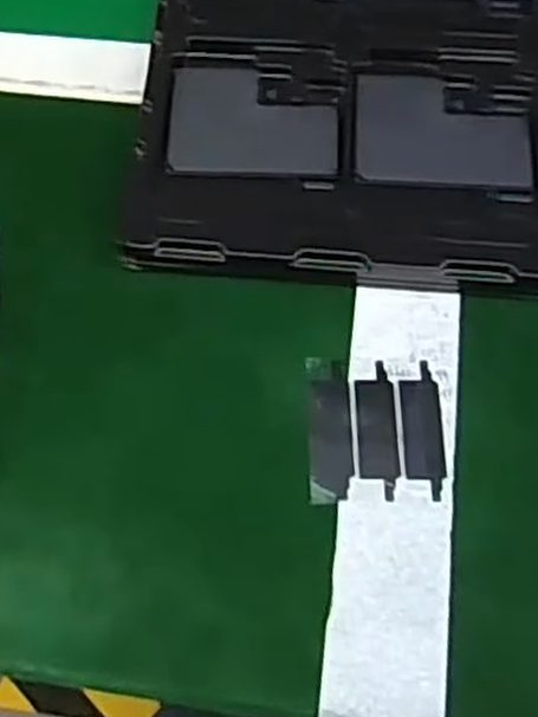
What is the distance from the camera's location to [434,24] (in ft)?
1.67

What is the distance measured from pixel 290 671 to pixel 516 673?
98 millimetres

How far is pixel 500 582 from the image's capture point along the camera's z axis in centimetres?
42.8

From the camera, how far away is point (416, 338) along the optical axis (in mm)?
465

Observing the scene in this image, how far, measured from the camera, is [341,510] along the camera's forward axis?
434mm

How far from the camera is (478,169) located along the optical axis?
0.48 metres

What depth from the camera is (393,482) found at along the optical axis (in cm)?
44.0

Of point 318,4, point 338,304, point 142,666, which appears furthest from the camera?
point 318,4

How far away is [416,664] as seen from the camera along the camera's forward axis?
41.3cm

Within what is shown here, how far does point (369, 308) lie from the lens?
46.9cm

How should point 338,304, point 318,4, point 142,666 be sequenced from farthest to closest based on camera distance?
point 318,4 → point 338,304 → point 142,666

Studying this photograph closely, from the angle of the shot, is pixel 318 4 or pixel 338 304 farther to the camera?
pixel 318 4

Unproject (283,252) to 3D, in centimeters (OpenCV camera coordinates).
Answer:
(0.7, -5.4, 45.8)

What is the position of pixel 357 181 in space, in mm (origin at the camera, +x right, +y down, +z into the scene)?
(46, -93, 475)

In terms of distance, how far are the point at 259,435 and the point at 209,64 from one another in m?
0.22

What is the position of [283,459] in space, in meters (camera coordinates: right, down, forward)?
(0.006, 0.047, 0.437)

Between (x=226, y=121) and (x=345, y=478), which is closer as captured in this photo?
(x=345, y=478)

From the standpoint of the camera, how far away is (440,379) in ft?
1.51

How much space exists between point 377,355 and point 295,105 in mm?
148

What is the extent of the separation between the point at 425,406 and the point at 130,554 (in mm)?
158

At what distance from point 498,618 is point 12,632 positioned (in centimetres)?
21.6

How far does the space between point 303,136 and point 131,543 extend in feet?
0.76
